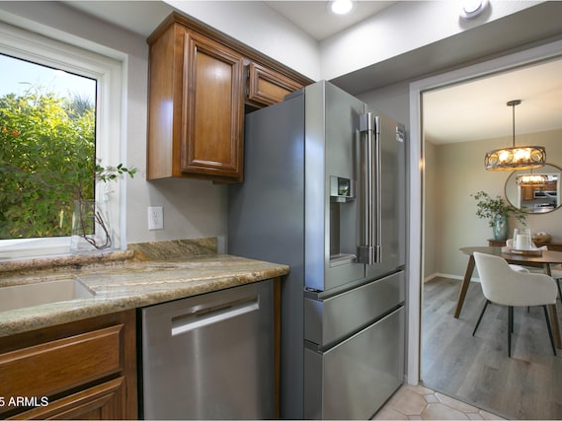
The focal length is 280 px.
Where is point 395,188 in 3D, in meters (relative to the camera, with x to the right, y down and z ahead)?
(0.77, -0.15, 1.86)

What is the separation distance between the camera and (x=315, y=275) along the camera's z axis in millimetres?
1342

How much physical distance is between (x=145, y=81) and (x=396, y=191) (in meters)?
1.68

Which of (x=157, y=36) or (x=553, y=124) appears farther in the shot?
(x=553, y=124)

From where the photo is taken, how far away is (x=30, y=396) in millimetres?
824

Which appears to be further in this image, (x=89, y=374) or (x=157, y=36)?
(x=157, y=36)

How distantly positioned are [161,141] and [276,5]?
1.11 m

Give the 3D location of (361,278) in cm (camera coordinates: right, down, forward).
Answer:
(45, 37, 153)

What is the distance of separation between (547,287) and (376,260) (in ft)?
4.97

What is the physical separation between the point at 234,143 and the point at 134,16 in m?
0.77

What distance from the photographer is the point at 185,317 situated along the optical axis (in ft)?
3.74

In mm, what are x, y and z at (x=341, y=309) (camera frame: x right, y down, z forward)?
(303, 492, 1399)

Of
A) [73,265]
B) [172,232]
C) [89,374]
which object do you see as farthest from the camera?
[172,232]

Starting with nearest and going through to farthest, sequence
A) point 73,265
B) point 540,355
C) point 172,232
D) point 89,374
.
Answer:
point 89,374
point 73,265
point 172,232
point 540,355

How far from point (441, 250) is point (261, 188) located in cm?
251

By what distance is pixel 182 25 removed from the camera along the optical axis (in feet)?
4.68

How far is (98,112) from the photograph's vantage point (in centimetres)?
163

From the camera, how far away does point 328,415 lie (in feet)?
4.36

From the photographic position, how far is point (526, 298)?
2101 millimetres

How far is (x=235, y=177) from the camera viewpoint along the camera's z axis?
66.4 inches

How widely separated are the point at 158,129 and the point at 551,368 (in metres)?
3.06

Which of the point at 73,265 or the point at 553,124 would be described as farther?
the point at 553,124

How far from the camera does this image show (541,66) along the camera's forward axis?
1.78 metres
